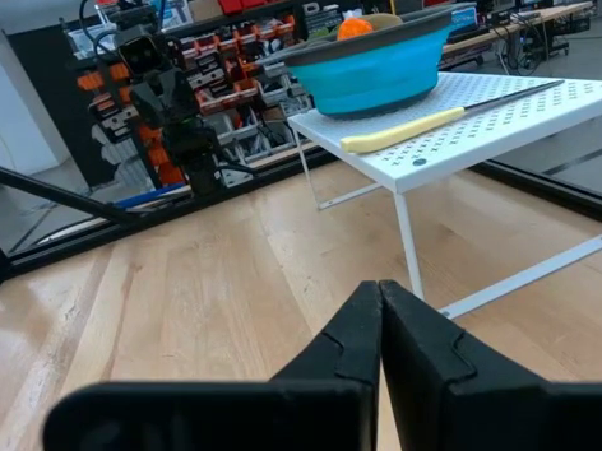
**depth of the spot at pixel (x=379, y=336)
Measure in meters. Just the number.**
0.073

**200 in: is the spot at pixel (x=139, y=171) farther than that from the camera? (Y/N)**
N

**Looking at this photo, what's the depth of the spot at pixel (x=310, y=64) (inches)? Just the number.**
15.9

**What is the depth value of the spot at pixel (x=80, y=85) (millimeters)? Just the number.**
2692

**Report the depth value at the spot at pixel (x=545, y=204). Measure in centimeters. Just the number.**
43.9

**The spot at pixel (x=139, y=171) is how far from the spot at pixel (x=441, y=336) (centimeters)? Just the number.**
304.8

